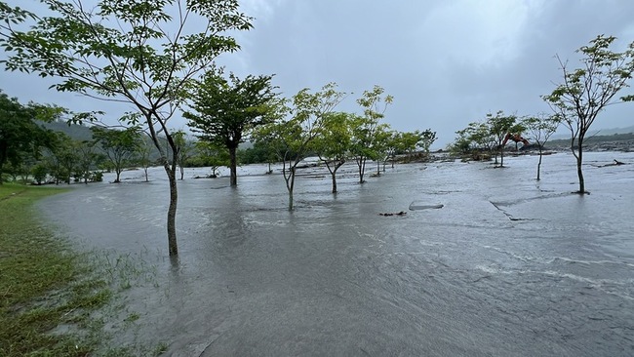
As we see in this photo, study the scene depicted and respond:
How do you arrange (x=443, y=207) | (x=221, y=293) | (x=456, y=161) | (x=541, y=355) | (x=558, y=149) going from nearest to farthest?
(x=541, y=355), (x=221, y=293), (x=443, y=207), (x=456, y=161), (x=558, y=149)

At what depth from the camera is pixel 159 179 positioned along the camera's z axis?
50.6 m

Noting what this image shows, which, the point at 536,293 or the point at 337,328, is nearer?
the point at 337,328

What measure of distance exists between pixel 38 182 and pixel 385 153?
55.8 metres

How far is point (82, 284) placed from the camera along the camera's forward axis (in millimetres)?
5824

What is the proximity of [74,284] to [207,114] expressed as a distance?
2553 cm

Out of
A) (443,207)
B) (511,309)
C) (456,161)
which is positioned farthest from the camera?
(456,161)

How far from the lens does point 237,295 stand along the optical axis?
5.42m

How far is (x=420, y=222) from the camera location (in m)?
10.7

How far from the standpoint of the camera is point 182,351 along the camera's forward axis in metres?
3.71

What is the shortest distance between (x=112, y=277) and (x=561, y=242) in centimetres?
1101

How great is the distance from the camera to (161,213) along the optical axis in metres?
15.9

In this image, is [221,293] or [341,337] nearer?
[341,337]

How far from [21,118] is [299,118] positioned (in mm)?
34667

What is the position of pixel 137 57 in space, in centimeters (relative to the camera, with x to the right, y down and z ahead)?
(-386, -261, 618)

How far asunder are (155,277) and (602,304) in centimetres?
833

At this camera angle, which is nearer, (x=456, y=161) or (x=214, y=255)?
(x=214, y=255)

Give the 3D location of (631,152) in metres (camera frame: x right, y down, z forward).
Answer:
(49.37, -4.06, 45.19)

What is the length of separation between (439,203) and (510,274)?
8899 millimetres

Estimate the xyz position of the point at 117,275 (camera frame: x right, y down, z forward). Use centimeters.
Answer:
(-447, 217, 645)

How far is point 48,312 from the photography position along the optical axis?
458 cm

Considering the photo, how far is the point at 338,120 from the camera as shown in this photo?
48.6 ft

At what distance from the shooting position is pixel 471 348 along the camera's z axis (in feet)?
12.0
